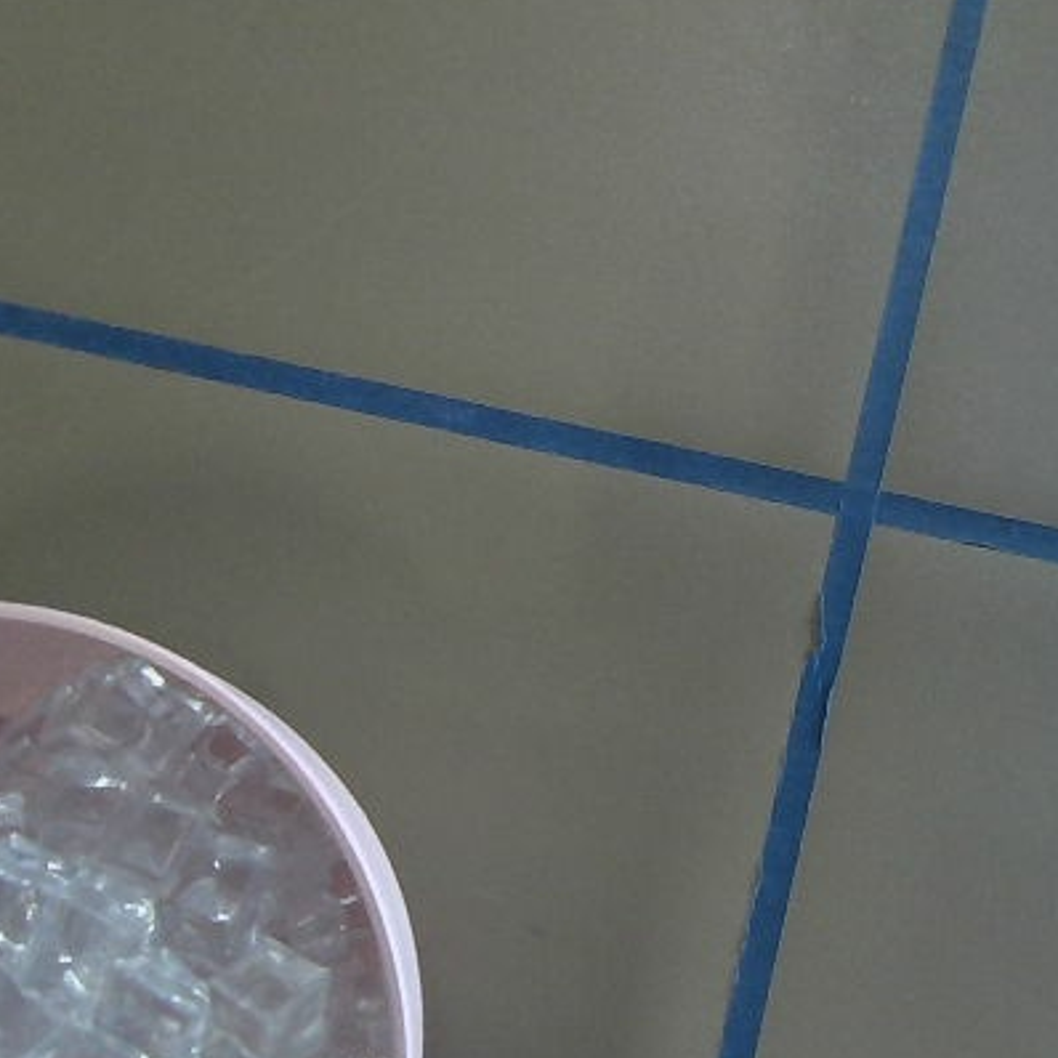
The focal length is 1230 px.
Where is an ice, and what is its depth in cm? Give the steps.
Location: (272, 995)
Edge pixels: (220, 973), (322, 1031)
Apparent size = sqrt((322 - 220)**2 + (1031 - 973)**2) = 117 px
True size ~ 2.8 cm
Depth = focal length * true size / apparent size = 1230 * 2.8 / 117 = 29.4 cm
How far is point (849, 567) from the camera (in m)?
0.356
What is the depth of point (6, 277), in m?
0.377
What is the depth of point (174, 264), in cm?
37.5
